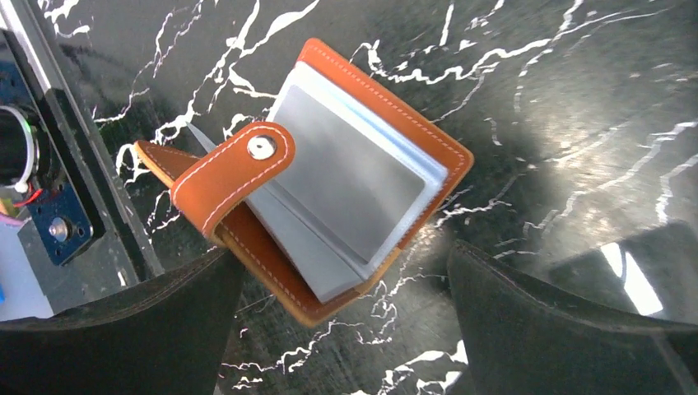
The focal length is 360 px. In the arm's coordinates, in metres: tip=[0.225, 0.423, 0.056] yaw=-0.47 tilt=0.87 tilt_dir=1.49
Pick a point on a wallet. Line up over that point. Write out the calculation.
Wallet: at (211, 181)
Where the gripper would land: (375, 232)
Gap right in the image: about -0.025 m
Gap up in the image: about 0.029 m
Image right, in the arm's axes = (cos(yaw), sin(yaw)) = (cos(-0.47), sin(-0.47)) = (0.892, -0.453)
Image up, in the arm's axes = (-sin(yaw), cos(yaw)) = (0.453, 0.892)
Move = gap right * image right + gap up * image up = -0.025 * (0.892, -0.453) + 0.029 * (0.453, 0.892) = (-0.009, 0.037) m
New position = tip + move = (0.225, 0.423) + (-0.009, 0.037) = (0.216, 0.460) m
Distance to move = sqrt((-0.009)^2 + 0.037^2) = 0.038 m
Lined up already (within 0.02 m)? 0.038 >= 0.02, so no
